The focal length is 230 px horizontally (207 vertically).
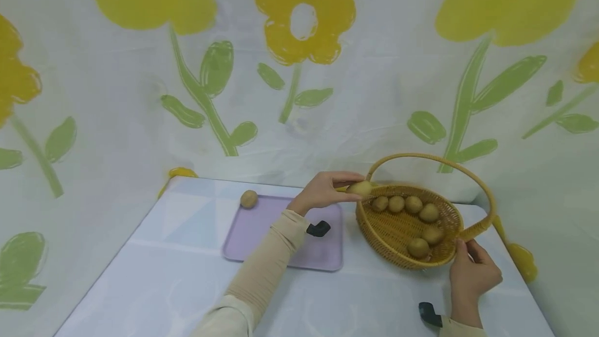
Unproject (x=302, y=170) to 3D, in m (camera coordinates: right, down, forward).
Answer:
(0.010, 0.006, 0.700)

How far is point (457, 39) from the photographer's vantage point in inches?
16.52

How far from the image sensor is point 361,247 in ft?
1.98

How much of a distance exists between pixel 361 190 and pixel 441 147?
10.69 inches

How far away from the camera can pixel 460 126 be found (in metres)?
0.54

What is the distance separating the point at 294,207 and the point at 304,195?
0.04 meters

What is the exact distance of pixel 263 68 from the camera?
49.4 cm

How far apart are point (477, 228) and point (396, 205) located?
0.645 feet

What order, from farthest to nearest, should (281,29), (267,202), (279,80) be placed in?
1. (267,202)
2. (279,80)
3. (281,29)

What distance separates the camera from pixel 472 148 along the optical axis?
0.58 meters

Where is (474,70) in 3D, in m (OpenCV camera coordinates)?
(0.349, -0.218, 0.452)

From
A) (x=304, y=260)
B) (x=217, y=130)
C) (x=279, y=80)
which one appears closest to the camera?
(x=279, y=80)

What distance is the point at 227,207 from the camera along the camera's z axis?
0.67 m

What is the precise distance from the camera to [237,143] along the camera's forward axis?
65.0 cm

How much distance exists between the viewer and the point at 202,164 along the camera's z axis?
0.72 meters

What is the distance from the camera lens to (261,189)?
28.64 inches

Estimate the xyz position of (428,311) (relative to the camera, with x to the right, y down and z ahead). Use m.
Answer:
(0.265, 0.325, 0.468)

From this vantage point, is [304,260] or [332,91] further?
[304,260]

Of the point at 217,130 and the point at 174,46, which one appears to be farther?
the point at 217,130

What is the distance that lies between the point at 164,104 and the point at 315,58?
391mm

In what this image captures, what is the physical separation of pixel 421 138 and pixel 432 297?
411 millimetres

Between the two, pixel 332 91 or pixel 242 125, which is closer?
pixel 332 91

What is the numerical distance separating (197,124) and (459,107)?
0.64m
